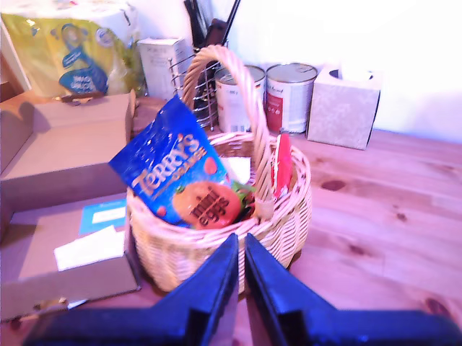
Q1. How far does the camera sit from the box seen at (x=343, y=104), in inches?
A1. 23.2 in

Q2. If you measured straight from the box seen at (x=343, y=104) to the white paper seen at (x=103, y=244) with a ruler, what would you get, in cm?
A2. 45.9 cm

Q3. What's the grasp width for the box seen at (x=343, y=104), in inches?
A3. 4.4 in

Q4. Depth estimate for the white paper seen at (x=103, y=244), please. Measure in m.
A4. 0.458 m

